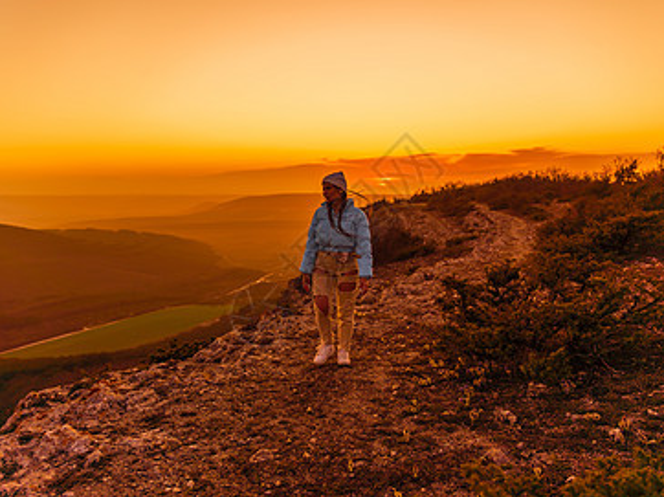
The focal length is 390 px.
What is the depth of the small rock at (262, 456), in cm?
395.5
